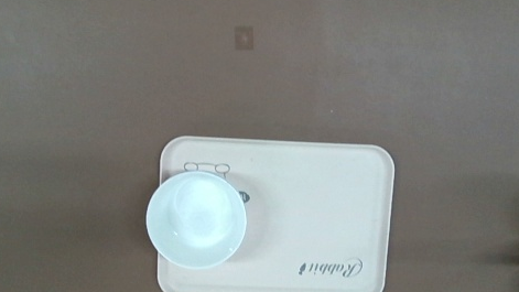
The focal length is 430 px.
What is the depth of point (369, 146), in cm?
56.4
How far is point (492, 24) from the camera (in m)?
0.55
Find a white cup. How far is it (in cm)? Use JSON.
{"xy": [196, 214], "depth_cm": 54.8}
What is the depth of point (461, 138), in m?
0.57
